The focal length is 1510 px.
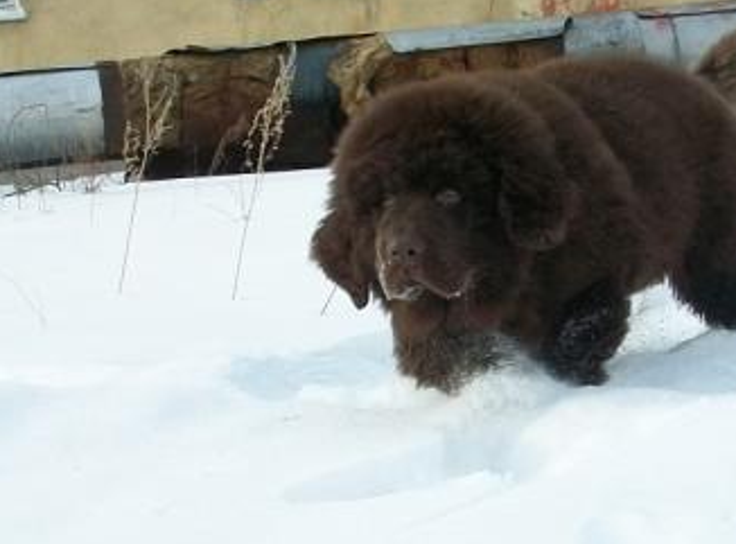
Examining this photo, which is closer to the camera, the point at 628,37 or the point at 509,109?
the point at 509,109

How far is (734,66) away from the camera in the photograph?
5.13m

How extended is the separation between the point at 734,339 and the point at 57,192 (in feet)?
19.3

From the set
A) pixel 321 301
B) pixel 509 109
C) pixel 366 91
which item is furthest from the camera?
pixel 366 91

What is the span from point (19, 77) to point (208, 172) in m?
2.22

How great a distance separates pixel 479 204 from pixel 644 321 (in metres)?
1.65

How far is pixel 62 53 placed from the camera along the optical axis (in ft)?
52.0

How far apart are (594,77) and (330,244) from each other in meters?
1.01

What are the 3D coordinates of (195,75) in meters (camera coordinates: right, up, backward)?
(-1.17, 1.34, -10.31)

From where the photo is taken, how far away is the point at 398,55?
34.8 ft

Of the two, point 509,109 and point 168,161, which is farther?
point 168,161

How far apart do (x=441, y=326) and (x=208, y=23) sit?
12.7 m

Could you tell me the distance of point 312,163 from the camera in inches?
420

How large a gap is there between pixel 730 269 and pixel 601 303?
0.80m

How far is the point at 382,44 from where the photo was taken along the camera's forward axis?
1066 cm

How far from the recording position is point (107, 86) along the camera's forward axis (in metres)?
11.1

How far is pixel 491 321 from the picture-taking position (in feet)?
12.7

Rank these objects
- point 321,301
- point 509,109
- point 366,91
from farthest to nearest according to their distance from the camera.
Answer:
point 366,91 > point 321,301 > point 509,109

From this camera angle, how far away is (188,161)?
409 inches

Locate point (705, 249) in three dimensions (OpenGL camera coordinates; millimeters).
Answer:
(1042, 68, -4602)

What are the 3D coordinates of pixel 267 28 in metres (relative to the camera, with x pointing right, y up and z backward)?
(-1.08, 2.62, -16.19)

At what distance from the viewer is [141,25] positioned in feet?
52.3

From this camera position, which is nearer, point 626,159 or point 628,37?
point 626,159
